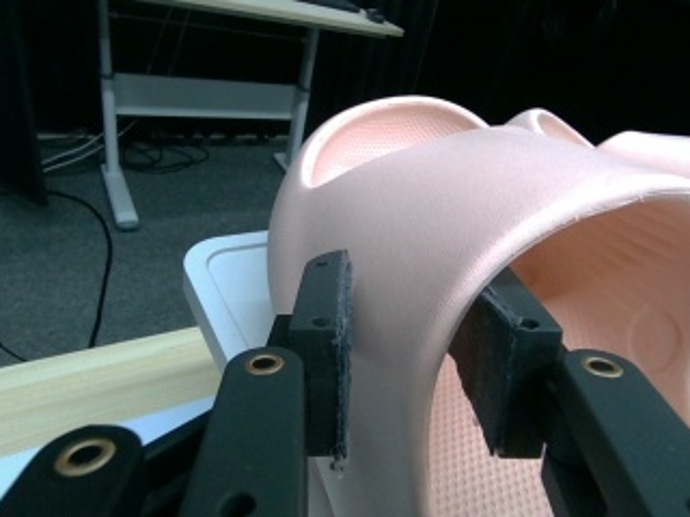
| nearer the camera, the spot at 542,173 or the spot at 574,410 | the spot at 574,410 |
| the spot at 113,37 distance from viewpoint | 1719 millimetres |
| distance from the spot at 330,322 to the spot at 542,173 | 52 millimetres |
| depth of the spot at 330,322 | 78 millimetres |
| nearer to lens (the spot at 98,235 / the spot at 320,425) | the spot at 320,425 |
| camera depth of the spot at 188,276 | 199 millimetres |
